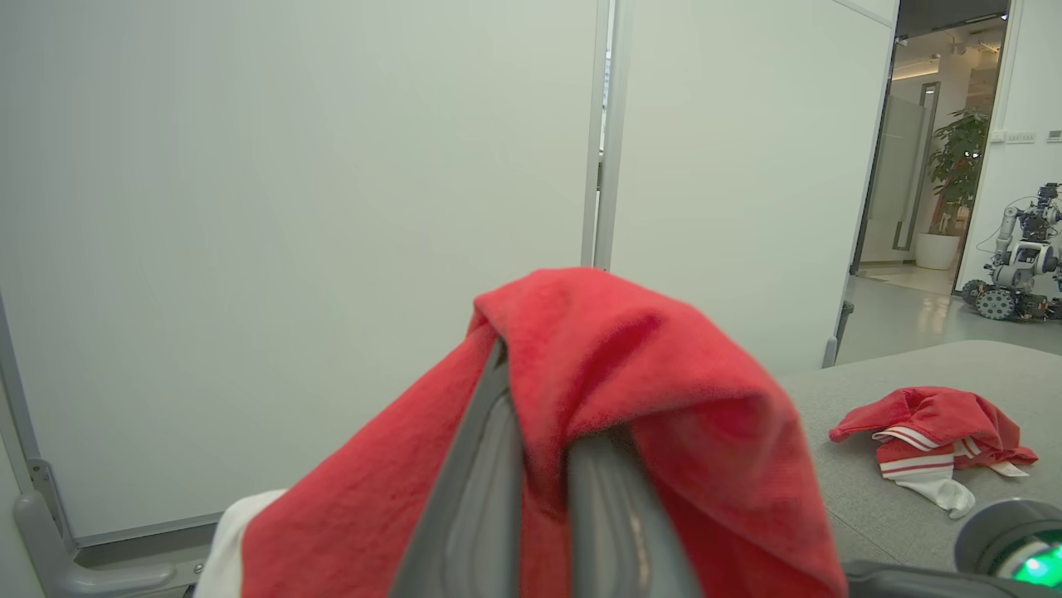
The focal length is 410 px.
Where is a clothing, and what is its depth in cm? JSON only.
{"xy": [952, 430], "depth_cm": 40.9}
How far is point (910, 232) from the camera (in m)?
4.027
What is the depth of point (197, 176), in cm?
58.7
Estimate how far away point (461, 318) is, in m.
0.816
